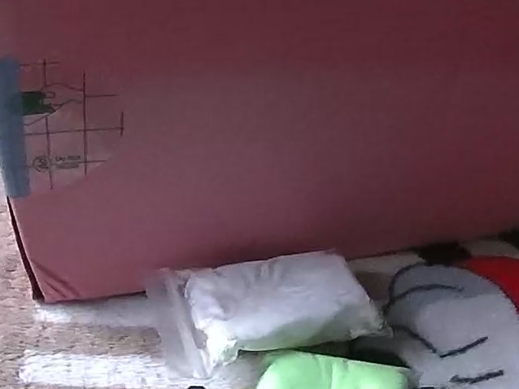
Q1. To push the open pink box at (357, 102) out of the shot without it ever being centred, should the camera turn left or right?
A1. left

Q2. If the image were mirrored left to right before planning, on which side, right or left, would the open pink box at (357, 102) appear?
A2. left

